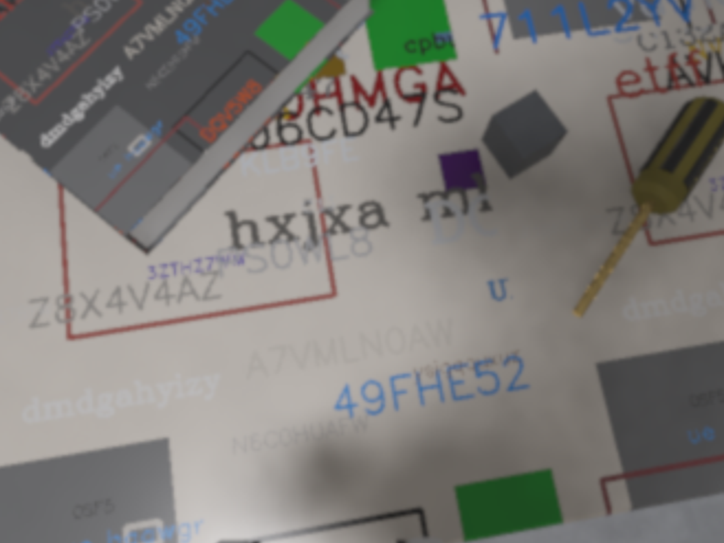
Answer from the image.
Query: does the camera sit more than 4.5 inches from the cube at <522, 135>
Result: Yes.
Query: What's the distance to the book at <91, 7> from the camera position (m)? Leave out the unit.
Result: 0.253
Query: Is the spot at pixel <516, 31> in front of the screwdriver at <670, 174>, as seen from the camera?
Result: No.
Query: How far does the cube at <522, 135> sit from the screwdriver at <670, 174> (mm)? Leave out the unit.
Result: 62
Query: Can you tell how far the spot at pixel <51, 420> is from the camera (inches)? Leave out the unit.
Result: 9.4
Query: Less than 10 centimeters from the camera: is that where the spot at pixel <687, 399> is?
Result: No.
